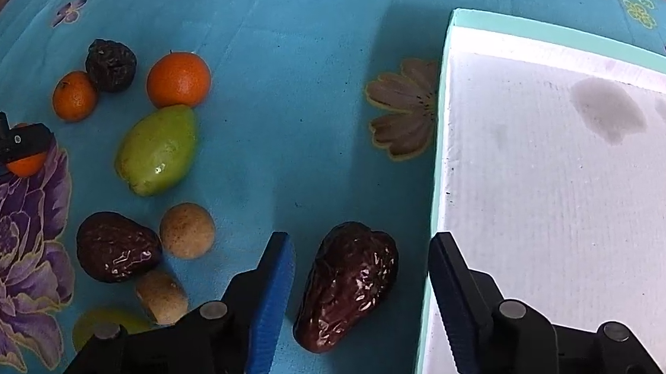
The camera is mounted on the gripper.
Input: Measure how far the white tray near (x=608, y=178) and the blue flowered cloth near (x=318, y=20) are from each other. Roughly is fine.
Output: 21 cm
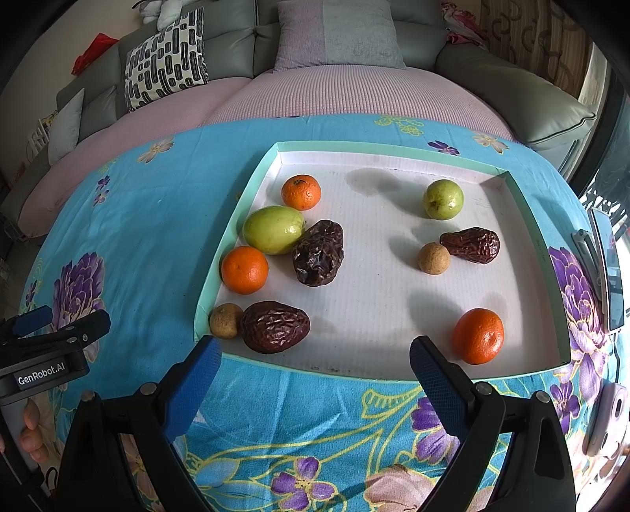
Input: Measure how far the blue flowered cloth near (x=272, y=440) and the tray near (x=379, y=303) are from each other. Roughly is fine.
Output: 12 cm
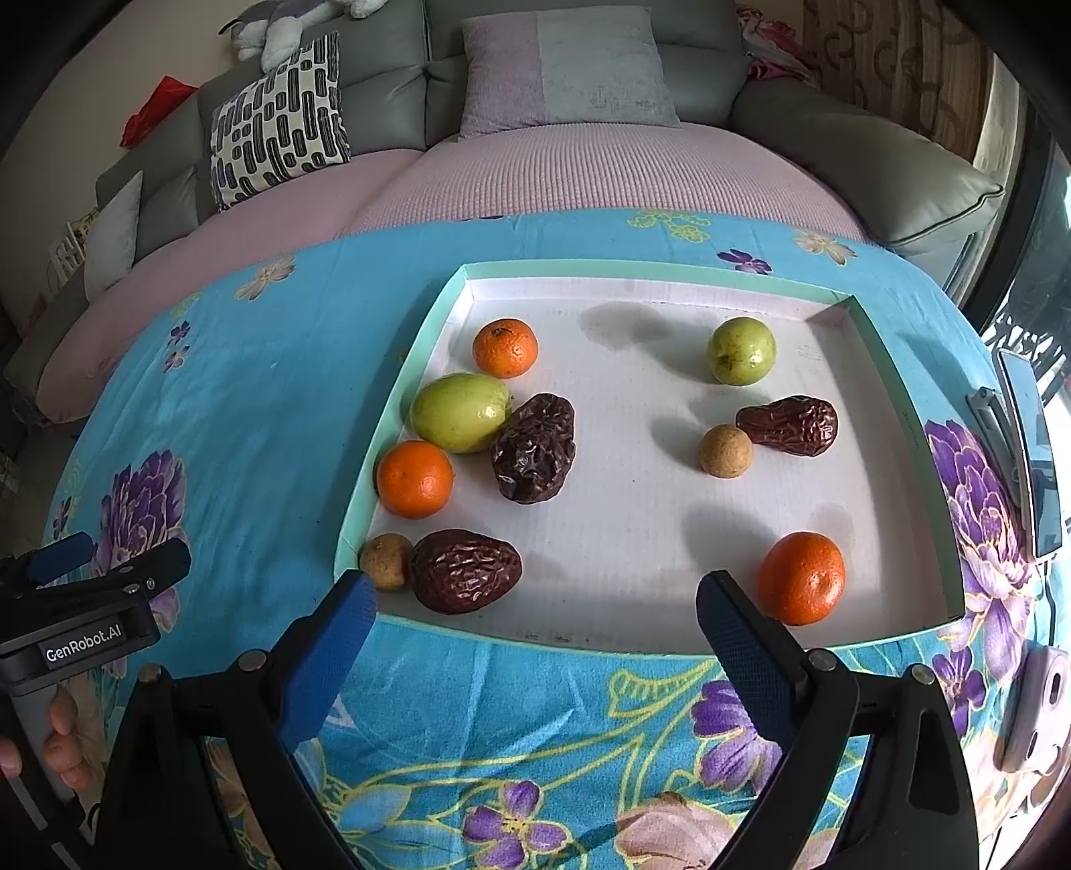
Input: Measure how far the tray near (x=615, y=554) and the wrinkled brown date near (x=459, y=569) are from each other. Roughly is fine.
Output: 7 cm
